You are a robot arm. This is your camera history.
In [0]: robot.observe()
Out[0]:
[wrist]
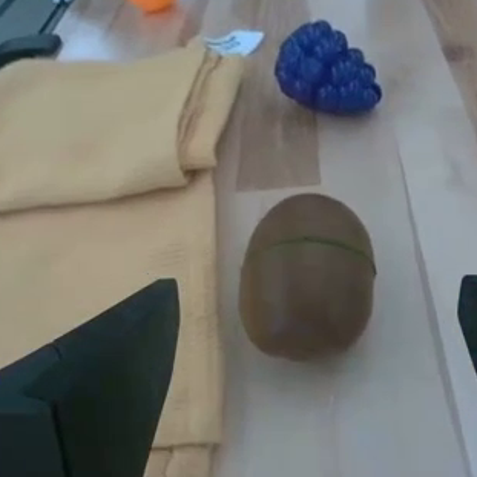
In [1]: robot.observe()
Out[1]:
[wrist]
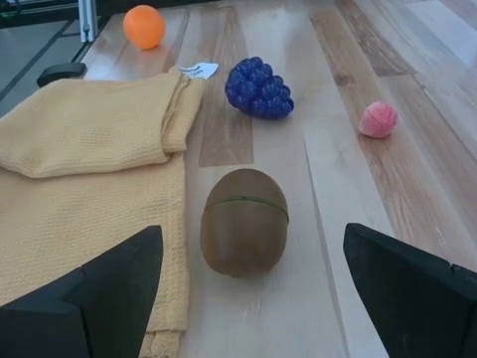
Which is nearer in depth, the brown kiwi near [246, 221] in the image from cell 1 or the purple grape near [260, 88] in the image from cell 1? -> The brown kiwi
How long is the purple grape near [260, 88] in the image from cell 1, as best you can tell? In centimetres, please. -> 6.2 cm
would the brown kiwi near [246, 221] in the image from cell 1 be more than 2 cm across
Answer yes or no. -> Yes
